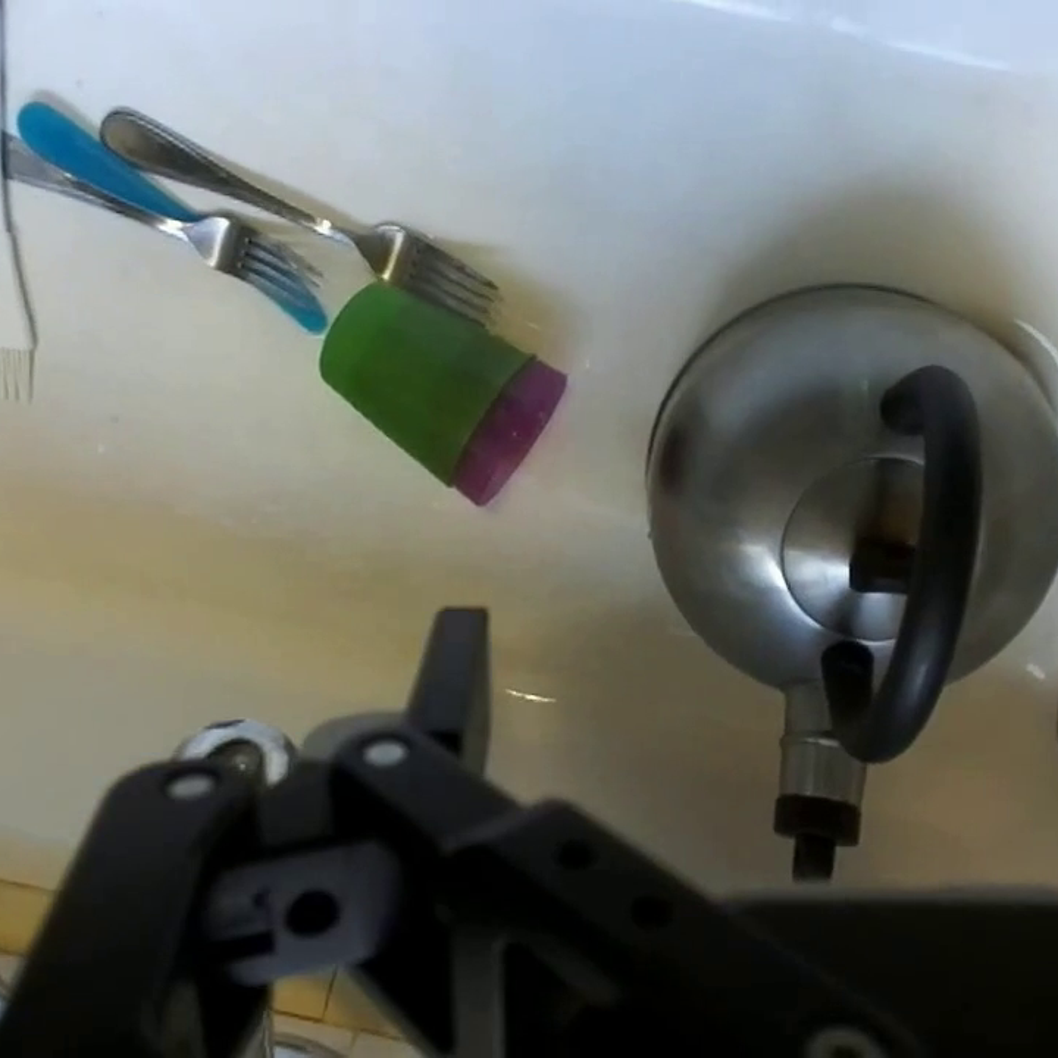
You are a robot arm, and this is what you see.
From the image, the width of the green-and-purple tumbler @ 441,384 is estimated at 0.067 m.
